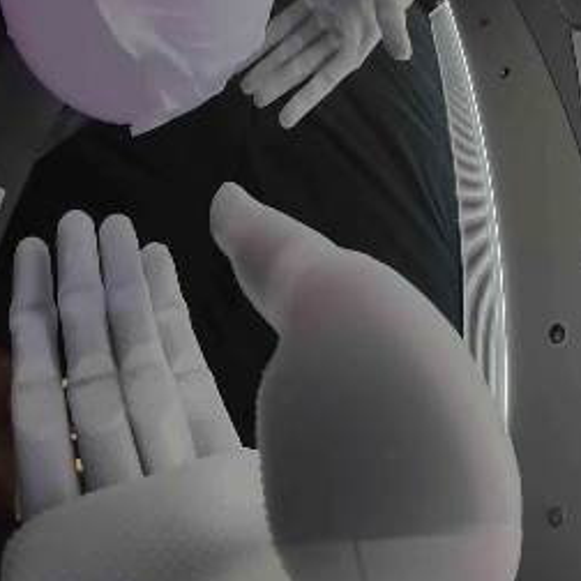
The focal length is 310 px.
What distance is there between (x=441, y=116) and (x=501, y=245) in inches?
31.39

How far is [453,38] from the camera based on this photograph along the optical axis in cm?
201.0

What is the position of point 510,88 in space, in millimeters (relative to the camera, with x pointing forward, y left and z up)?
(1503, -1355, 982)

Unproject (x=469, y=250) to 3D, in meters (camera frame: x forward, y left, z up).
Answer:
(1.466, -0.922, 0.172)

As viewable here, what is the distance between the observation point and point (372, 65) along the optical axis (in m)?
1.37

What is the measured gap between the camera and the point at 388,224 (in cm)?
117.3

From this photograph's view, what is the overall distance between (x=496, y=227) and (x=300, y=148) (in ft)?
3.67

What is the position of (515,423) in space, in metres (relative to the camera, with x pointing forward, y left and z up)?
(1.065, -0.943, -0.421)

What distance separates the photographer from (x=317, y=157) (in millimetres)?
1009

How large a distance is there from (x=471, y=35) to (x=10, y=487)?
2862mm

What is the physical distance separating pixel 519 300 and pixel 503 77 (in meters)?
1.20

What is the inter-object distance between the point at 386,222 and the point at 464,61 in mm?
1628

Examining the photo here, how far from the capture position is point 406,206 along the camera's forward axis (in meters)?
1.28

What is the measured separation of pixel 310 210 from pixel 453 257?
2.965 feet

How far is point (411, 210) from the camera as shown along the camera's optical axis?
129.0 centimetres

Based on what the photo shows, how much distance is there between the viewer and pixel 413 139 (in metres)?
1.44

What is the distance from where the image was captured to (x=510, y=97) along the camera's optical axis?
149.3 centimetres

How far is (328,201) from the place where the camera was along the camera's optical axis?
3.289 ft
